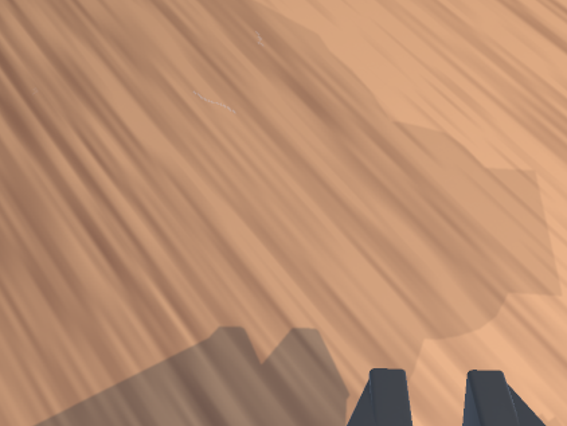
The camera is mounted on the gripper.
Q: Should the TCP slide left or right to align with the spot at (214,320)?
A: Left
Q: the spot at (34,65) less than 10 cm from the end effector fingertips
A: No
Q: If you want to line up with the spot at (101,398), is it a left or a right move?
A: Left
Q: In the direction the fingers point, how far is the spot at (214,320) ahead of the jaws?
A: Around 0.062 m
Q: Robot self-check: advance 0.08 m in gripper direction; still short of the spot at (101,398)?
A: No
